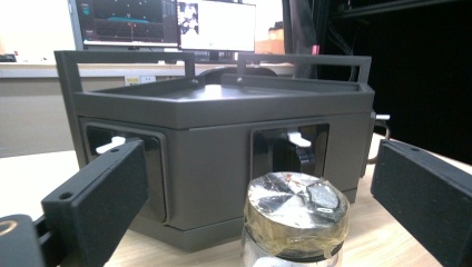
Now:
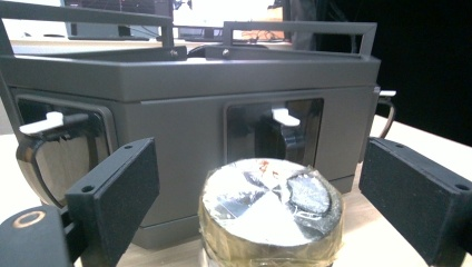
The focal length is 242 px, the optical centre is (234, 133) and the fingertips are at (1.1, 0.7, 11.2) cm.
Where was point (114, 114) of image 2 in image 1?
[167, 138]
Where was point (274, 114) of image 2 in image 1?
[290, 137]
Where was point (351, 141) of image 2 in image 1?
[353, 159]
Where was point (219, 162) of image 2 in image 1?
[246, 176]
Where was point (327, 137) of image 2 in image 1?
[333, 155]
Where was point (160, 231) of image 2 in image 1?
[196, 235]
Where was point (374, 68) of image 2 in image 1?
[370, 97]
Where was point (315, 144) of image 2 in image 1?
[323, 160]
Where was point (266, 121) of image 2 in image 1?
[283, 143]
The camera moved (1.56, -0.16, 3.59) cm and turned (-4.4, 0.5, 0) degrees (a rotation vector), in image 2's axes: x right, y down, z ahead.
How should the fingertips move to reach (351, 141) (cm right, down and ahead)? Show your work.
In image 1: (353, 159)
Lens distortion: small
Corrected for the turn = (353, 159) rotated by (4.4, -0.5, 0) degrees = (350, 140)
Parallax in x = 350 - 351 = -1 px, too small to triangulate
Depth by eye ~ 23.2 cm
Right of the camera = (x - centre x) * depth / focal length = (351 - 234) * 23.2 / 242 = 11.2 cm
Down from the camera = (y - centre y) * depth / focal length = (141 - 133) * 23.2 / 242 = 0.8 cm
From the fingertips = (right, down, depth) - fingertips = (11.2, 0.8, 23.2) - (1.1, 0.7, 11.2) = (10.1, 0.1, 12.0) cm
Is that point where the fingertips would close? no
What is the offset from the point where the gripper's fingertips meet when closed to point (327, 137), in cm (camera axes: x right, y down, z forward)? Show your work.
In image 1: (333, 155)
Lens distortion: small
Corrected for the turn = (333, 155) rotated by (4.4, -0.5, 0) degrees = (330, 136)
Parallax in x = 330 - 327 = 3 px, too small to triangulate
Depth by eye ~ 21.6 cm
Right of the camera = (x - centre x) * depth / focal length = (327 - 234) * 21.6 / 242 = 8.3 cm
Down from the camera = (y - centre y) * depth / focal length = (137 - 133) * 21.6 / 242 = 0.4 cm
From the fingertips = (right, down, depth) - fingertips = (8.3, 0.4, 21.6) - (1.1, 0.7, 11.2) = (7.2, -0.3, 10.4) cm
Is that point where the fingertips would close? no
